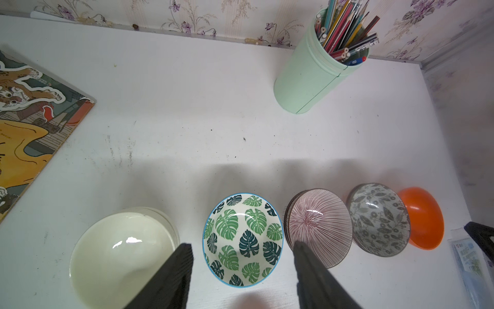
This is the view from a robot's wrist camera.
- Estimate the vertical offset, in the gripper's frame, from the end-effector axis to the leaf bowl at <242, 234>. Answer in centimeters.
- 16 centimeters down.
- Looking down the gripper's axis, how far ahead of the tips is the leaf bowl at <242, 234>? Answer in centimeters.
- 14 centimeters.
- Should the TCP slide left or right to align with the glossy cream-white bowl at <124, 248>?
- Left.
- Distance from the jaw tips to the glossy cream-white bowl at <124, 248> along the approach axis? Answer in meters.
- 0.10 meters.
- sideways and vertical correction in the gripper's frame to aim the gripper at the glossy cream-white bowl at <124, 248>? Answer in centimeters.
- 17 centimeters left, 13 centimeters down.
